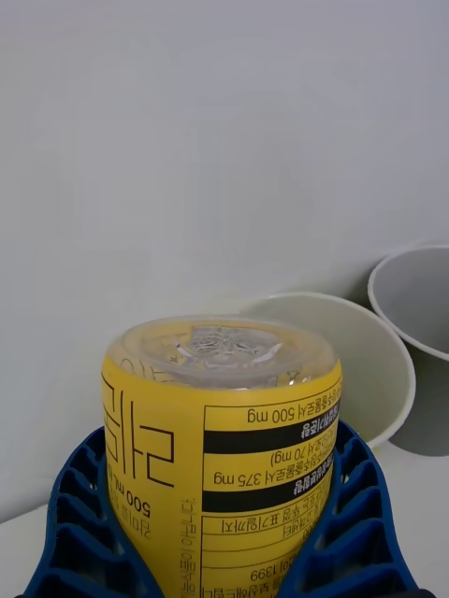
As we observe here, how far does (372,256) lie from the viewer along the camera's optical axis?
475 millimetres

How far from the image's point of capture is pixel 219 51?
0.912ft

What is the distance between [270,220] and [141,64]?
178mm

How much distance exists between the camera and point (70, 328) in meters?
0.360

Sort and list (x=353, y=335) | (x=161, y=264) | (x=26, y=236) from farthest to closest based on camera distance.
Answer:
(x=353, y=335)
(x=161, y=264)
(x=26, y=236)

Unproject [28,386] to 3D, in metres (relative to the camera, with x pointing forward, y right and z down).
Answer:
(0.385, -0.205, 0.090)

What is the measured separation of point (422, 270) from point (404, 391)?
209 mm

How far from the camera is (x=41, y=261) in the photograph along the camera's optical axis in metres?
0.308

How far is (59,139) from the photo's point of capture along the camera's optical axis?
0.868ft

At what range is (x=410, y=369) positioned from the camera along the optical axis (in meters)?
0.347

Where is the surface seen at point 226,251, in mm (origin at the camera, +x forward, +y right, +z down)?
(375, 4, -50)

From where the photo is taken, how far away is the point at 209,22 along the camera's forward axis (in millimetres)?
264

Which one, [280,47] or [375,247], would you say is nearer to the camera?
[280,47]

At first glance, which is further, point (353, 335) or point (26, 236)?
point (353, 335)

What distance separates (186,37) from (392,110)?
229 millimetres

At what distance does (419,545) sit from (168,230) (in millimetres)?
466

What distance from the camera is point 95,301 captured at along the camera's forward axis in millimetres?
352

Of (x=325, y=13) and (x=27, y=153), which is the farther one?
(x=325, y=13)

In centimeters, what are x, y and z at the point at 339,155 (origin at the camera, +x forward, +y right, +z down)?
(37.7, 11.9, -15.0)

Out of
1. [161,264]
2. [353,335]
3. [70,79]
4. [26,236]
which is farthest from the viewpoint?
[353,335]

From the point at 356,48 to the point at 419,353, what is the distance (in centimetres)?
29.7

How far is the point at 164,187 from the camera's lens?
1.024ft

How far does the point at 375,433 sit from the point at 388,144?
0.981 feet
